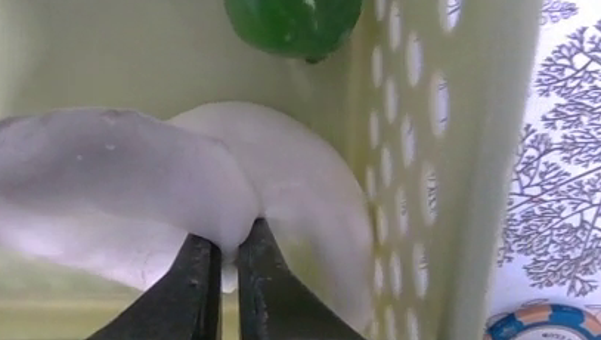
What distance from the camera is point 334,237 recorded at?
0.470 feet

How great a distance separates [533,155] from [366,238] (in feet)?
0.182

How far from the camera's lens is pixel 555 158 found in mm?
176

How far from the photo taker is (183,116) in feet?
0.533

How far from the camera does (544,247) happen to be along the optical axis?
19.2 cm

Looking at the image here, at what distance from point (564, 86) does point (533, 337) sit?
8.5 centimetres

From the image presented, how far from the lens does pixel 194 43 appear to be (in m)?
0.155

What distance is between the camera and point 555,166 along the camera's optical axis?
17.8cm

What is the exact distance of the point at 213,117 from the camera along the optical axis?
16.2 centimetres

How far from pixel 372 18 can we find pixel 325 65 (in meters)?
0.023

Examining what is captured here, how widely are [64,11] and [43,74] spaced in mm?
19

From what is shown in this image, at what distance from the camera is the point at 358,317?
0.149 metres

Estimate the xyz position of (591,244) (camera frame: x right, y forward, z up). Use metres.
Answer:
(0.082, 0.192, -0.021)

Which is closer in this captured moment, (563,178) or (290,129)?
(290,129)

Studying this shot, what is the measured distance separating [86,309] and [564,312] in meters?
0.148

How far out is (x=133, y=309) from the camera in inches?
3.52

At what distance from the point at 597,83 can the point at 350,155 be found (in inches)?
2.47

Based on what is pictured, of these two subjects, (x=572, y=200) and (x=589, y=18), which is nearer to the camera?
(x=589, y=18)

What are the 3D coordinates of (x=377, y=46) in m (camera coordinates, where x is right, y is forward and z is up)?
(0.016, 0.139, 0.027)

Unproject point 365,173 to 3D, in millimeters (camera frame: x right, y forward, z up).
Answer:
(15, 158, -1)
